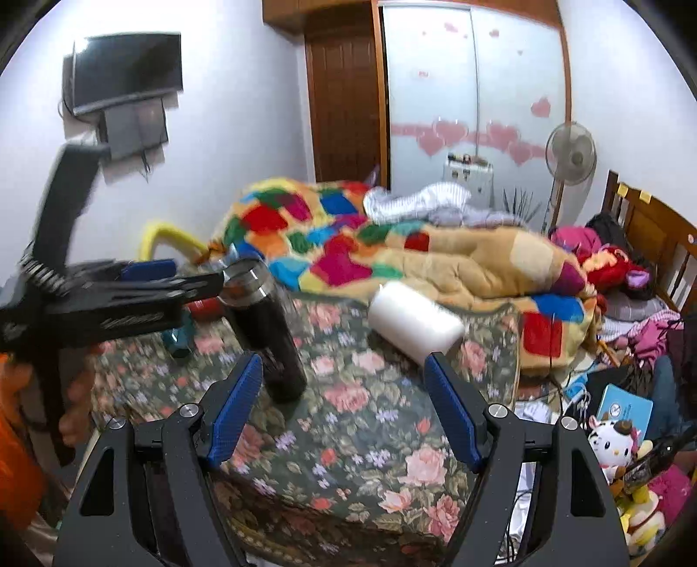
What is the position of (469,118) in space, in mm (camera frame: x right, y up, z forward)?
(995, 1309, 1596)

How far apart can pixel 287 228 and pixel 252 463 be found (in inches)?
31.17

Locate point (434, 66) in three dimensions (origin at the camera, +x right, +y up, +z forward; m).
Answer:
(0.720, 1.695, 1.446)

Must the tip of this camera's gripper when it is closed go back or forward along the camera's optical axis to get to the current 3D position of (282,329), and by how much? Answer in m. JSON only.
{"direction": "forward", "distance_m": 0.158}

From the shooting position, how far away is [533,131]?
1.414 metres

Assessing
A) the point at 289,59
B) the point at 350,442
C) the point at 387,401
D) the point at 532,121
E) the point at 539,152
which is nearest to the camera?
the point at 350,442

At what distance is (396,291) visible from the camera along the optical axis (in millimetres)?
395

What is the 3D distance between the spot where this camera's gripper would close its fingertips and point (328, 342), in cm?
31.5

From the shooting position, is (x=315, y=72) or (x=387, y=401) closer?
(x=387, y=401)

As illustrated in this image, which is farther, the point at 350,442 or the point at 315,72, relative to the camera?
the point at 315,72

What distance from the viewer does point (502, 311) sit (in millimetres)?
530

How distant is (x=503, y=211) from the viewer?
1.856m

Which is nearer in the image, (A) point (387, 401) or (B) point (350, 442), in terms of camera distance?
(B) point (350, 442)

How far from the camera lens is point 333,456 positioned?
0.939 feet

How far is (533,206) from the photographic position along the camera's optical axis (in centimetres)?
171.3

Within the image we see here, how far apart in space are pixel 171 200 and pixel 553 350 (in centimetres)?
187.8

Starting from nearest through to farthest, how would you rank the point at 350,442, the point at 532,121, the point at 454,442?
the point at 454,442
the point at 350,442
the point at 532,121

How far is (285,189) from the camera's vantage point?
3.539 feet

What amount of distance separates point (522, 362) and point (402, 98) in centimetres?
206.3

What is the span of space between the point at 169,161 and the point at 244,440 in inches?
63.52

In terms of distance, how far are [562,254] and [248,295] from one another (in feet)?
2.558

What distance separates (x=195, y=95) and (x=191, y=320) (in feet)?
5.524

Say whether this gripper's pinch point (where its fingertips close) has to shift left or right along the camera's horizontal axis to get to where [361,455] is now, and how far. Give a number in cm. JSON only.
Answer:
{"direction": "right", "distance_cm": 2.5}

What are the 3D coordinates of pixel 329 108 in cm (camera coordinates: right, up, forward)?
(-11.4, 194.3, 244.2)

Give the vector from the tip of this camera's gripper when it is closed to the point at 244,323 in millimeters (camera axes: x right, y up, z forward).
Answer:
(-97, 2, 128)

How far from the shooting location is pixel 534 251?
573 millimetres

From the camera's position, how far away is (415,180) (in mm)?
2058
